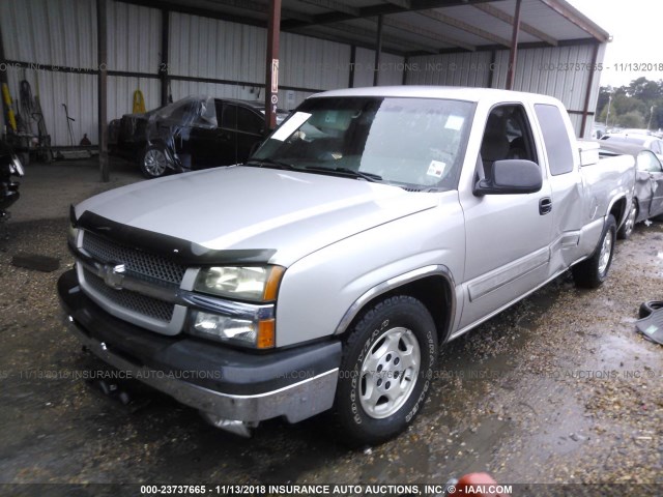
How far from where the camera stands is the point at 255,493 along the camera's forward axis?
244cm

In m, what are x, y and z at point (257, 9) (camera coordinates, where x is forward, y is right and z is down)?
(13.52, -1.87, -6.02)

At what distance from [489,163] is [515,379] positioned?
1.52 metres

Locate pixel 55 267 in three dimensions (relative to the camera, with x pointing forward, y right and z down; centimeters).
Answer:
(537, -277, 19)

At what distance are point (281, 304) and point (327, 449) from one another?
1031 mm

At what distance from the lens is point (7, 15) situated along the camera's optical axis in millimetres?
11352

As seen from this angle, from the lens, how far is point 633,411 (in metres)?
3.27

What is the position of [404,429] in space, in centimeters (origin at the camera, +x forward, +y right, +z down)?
(289, 39, 97)

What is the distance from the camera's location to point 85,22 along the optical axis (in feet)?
41.8

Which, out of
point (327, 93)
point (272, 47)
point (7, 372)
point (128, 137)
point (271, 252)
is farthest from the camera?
point (128, 137)

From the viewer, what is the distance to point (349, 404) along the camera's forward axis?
247 cm

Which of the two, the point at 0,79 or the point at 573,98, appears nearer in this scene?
the point at 0,79

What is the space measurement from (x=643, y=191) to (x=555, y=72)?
11.3m

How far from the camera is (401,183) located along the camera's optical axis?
10.1 feet

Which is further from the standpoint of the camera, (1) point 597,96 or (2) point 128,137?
(1) point 597,96

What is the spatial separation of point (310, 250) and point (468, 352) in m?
2.23

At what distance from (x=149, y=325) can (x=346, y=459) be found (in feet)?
3.85

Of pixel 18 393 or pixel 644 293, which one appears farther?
pixel 644 293

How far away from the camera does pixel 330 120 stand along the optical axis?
373 cm

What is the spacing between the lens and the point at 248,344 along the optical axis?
7.07 ft

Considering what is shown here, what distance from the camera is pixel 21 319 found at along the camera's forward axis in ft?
13.7

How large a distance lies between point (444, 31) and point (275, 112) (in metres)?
11.1

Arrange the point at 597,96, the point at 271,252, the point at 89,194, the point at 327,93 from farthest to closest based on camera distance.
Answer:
1. the point at 597,96
2. the point at 89,194
3. the point at 327,93
4. the point at 271,252
